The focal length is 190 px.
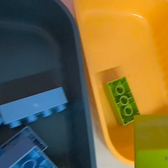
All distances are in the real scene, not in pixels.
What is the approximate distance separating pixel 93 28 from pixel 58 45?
64 millimetres

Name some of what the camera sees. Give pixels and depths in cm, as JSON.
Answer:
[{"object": "lime green brick", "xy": [158, 156], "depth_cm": 6.0}]

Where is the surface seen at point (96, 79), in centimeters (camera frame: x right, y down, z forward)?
(2.0, -0.6, 30.0)

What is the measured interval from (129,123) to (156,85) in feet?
0.288

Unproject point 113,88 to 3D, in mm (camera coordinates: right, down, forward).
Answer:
(44, 6, 287)

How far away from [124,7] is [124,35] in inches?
1.73

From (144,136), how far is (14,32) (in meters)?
0.259

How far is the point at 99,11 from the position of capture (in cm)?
32.2

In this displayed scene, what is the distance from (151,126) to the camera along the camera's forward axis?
0.077 metres

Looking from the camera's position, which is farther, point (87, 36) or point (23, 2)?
point (87, 36)

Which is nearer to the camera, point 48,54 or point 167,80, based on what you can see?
point 48,54

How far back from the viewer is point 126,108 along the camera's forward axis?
0.284m

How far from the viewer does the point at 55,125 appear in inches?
10.78

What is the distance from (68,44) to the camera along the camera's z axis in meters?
0.261

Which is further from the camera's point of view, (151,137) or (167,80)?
(167,80)

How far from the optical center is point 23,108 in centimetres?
24.2

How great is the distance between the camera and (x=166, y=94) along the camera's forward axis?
1.047 ft

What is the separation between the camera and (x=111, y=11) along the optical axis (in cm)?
32.8
